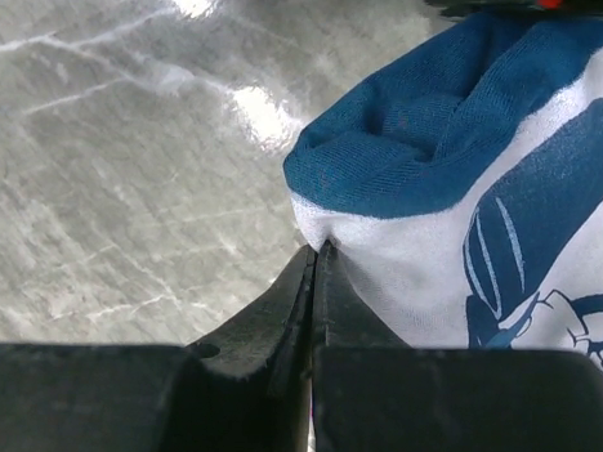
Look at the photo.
Looking through the camera, point (367, 66) is about 19.8 cm away.
Point (504, 267) lies at roughly 17.0 cm from the camera.
Between point (79, 66) and point (361, 7), the object deeper in the scene is point (79, 66).
Point (88, 226) appears at a camera distance of 25.4 cm.
The extra depth of point (99, 142) over point (530, 414) is 20.9 cm.
The 3D distance between point (88, 226) and point (504, 267) comes to 19.3 cm.
